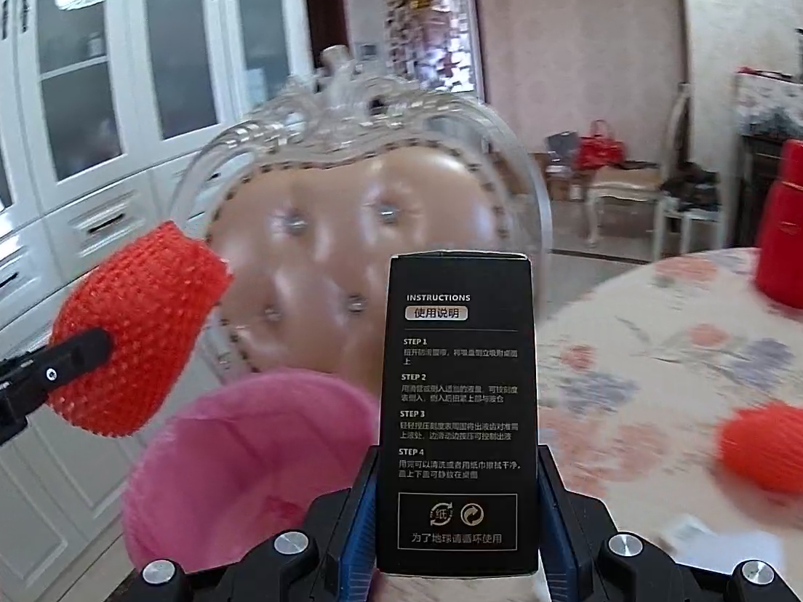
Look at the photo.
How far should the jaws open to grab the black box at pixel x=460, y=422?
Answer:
About 3.7cm, judging by the image.
